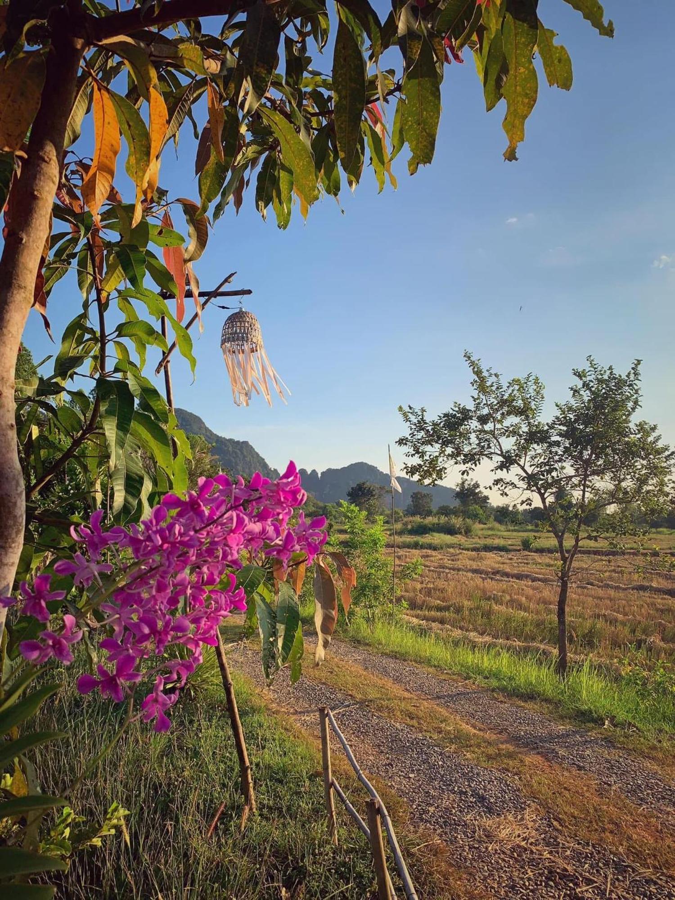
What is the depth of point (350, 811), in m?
1.945
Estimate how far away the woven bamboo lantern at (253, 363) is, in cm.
169.9
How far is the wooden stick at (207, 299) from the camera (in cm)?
146.5
